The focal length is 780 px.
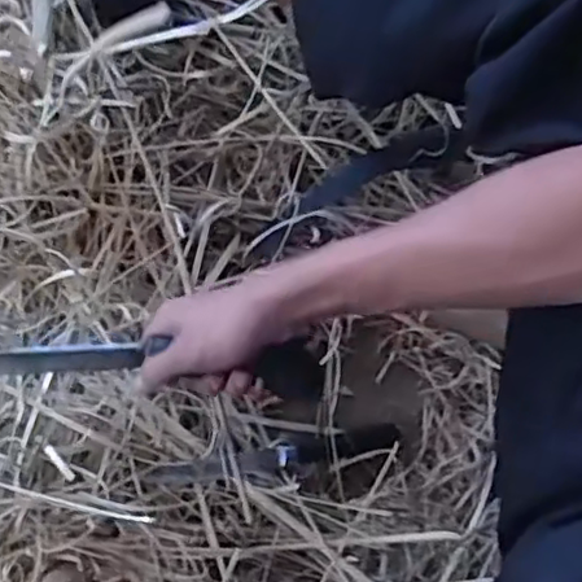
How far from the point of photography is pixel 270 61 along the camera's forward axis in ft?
2.28

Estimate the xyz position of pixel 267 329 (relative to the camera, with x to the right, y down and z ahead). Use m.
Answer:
(-0.018, 0.027, 0.527)

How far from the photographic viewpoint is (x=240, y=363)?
0.54m

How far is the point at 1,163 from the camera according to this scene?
61.5 cm

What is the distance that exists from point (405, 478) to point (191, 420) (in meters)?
0.19

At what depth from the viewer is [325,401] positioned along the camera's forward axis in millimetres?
693

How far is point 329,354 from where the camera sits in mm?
685

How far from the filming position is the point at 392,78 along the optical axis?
1.861 feet

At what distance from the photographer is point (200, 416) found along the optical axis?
25.17 inches

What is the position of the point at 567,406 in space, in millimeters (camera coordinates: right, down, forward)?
(157, 69, 501)

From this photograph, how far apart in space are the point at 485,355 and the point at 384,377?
9.1 cm

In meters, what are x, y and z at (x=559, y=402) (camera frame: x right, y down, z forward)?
(0.154, 0.068, 0.506)

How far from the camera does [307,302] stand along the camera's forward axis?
511 mm

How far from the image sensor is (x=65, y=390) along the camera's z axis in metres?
0.60
